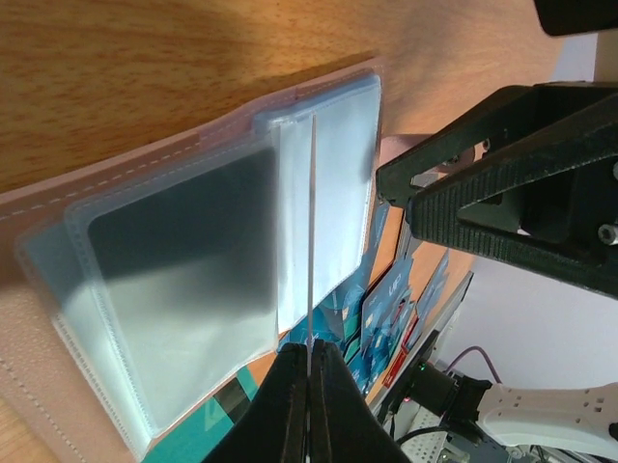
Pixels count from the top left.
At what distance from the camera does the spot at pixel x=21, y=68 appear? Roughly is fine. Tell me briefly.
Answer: 6 cm from the camera.
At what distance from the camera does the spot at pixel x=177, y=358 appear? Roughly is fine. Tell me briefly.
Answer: 11 cm from the camera.
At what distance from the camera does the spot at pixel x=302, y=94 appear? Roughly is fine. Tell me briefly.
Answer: 12 cm from the camera.
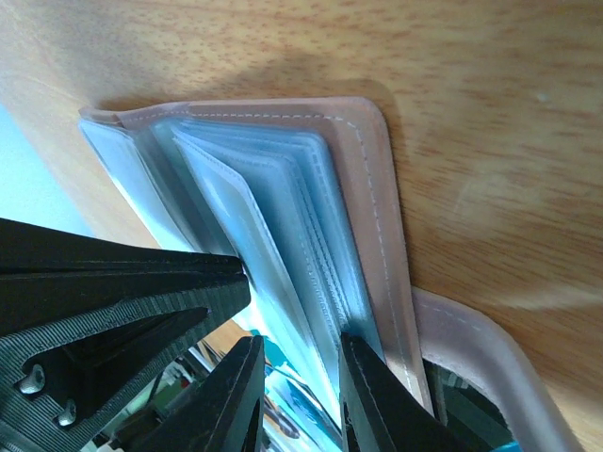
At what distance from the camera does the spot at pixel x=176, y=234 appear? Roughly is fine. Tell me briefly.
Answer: 15 cm from the camera.
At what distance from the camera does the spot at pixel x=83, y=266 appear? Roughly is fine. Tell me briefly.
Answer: 10 cm from the camera.
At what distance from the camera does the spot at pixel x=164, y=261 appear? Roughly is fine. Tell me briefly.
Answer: 11 cm from the camera.
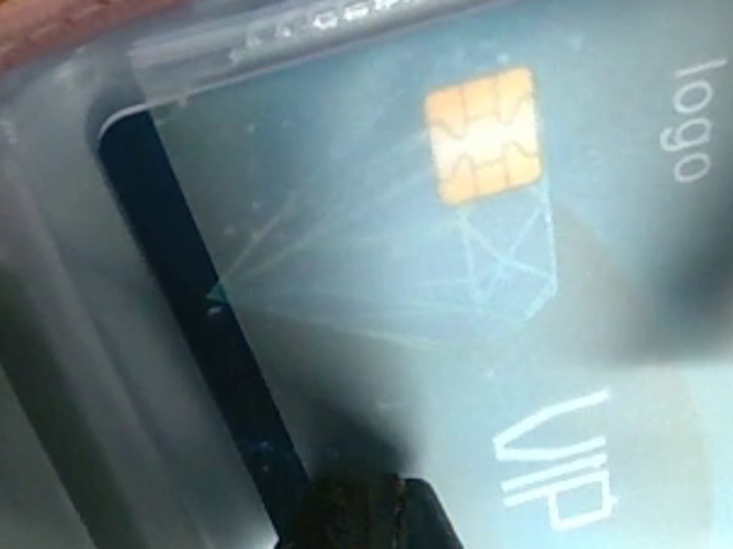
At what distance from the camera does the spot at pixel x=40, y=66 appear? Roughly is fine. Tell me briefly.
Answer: 6 cm from the camera.
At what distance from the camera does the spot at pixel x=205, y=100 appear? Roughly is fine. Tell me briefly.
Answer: 7 cm from the camera.
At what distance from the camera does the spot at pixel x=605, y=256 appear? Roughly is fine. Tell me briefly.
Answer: 8 cm from the camera.
